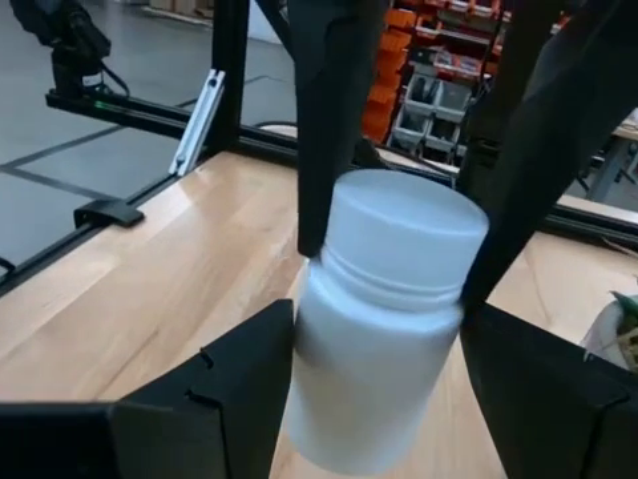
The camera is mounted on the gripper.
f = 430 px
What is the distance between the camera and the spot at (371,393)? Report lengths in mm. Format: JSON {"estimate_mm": 96}
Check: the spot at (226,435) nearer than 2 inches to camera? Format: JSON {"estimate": false}
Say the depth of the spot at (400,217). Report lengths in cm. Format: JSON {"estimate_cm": 8.3}
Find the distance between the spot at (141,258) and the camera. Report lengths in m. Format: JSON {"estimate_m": 0.373}
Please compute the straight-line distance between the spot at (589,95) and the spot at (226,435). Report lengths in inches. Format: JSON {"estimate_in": 3.4}
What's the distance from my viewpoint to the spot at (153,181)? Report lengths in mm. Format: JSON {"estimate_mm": 502}
